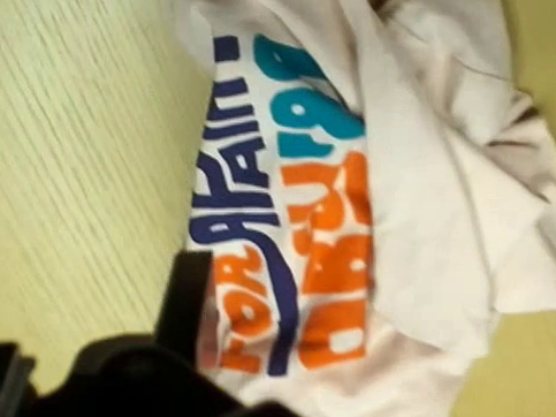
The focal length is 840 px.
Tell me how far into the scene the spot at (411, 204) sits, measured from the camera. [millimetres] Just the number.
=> 397
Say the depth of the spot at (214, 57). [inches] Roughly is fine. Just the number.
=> 15
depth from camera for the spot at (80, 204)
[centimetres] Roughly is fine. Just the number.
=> 46
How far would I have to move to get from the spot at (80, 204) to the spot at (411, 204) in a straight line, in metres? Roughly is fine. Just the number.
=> 0.18
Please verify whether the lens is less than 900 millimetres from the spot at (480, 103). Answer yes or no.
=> Yes.
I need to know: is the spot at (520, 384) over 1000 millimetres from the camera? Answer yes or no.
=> No.
